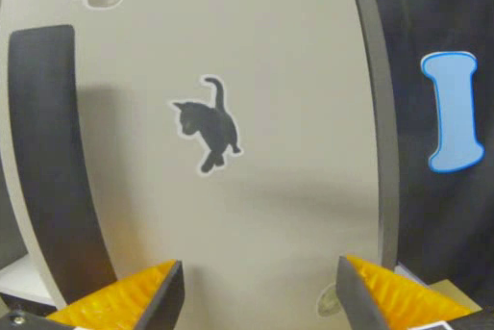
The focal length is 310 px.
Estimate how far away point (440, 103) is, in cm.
61.5
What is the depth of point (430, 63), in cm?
60.7
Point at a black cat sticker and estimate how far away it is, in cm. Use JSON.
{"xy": [209, 123], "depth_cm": 17.3}
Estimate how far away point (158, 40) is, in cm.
16.0
